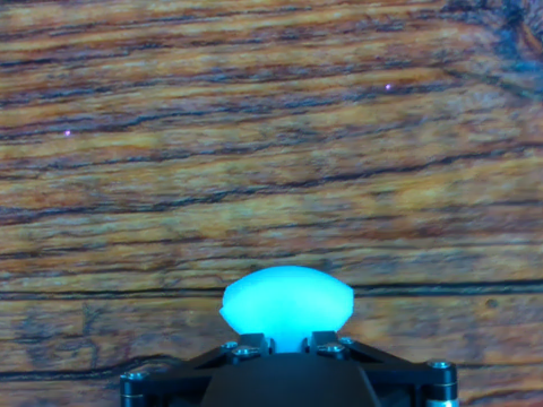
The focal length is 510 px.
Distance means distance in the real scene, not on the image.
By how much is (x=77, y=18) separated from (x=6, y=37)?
0.136 feet

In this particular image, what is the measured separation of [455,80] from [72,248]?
23.0 cm

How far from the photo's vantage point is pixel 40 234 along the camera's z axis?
0.947 feet

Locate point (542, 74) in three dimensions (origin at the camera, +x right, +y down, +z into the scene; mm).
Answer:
(149, -71, 277)

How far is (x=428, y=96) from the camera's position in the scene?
0.919 ft

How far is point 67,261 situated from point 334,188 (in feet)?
0.502

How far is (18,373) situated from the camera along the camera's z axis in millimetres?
287

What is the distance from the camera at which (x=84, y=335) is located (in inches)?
11.25

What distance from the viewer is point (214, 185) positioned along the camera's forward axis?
0.285 m

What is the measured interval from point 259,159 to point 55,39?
0.431 feet

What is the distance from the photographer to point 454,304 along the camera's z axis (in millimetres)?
276

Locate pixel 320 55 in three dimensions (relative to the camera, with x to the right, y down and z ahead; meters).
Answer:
(0.027, -0.082, 0.284)

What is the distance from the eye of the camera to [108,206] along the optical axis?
28.7cm

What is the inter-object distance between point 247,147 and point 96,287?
113 millimetres

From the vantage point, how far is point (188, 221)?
0.935ft

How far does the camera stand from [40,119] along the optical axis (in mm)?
290

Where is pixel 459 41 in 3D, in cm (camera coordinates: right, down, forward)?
(10.4, -8.9, 28.0)

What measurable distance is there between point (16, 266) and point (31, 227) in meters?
0.023
